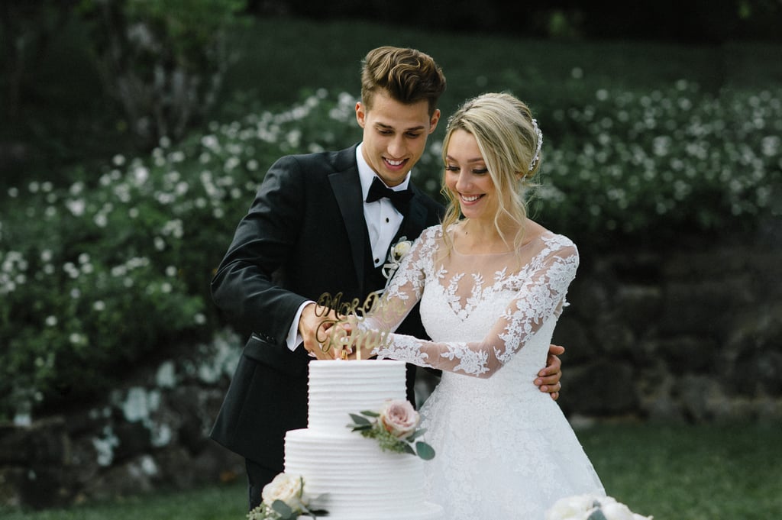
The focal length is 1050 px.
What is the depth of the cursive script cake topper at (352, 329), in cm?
339.6
